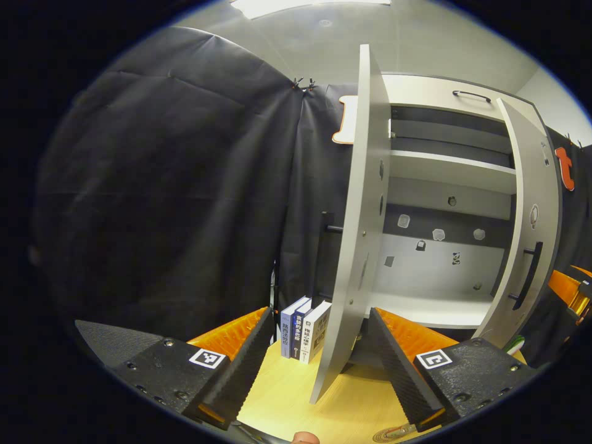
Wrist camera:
depth of the grey cabinet at 453,169
I need it in centimeters. Approximately 38.0 centimetres.
I need to know: is the spot at pixel 274,267 nearer the camera than the spot at pixel 358,281 is? No
If I drew a straight line from the spot at pixel 366,189 to the grey cabinet at 453,169, how long would it be (centimeters)? approx 40.5 centimetres
Now determine: the spot at pixel 366,189 or the spot at pixel 285,200, which is farther from the camera? The spot at pixel 285,200 sits farther back.
Answer this for the image: the spot at pixel 218,320 closer to the camera than the spot at pixel 189,308? No
Quick one: depth of the spot at pixel 377,158 (centimeters)? About 23.4 centimetres.
dist the spot at pixel 189,308 to the spot at pixel 377,158 (centimeters)? Somewhere around 65.6 centimetres.
What is the direct line distance between the spot at pixel 358,281 and the spot at pixel 285,200 (centimeters)? Just about 65.0 centimetres.
